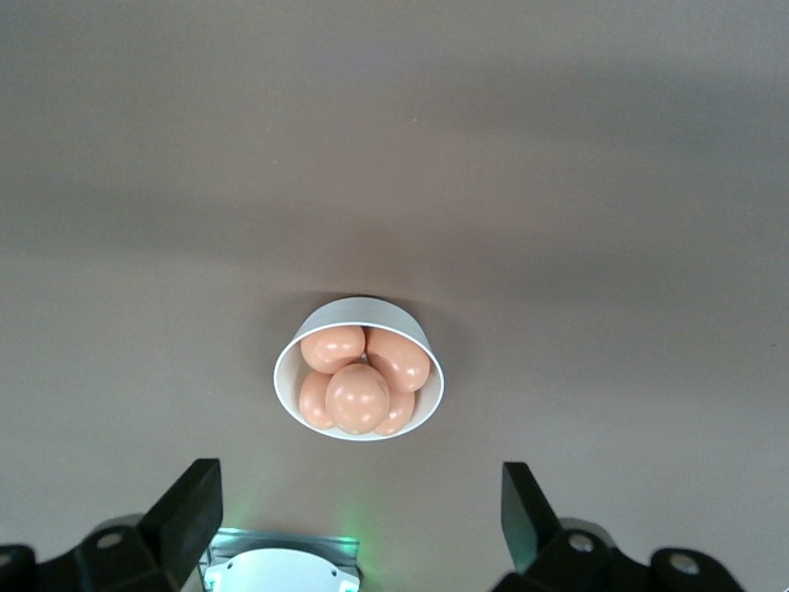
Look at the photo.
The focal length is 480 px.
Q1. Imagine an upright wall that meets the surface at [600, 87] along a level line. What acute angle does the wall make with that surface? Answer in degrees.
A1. 90 degrees.

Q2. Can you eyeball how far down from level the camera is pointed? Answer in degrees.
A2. 54 degrees.

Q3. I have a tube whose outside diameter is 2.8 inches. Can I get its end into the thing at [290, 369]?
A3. Yep.

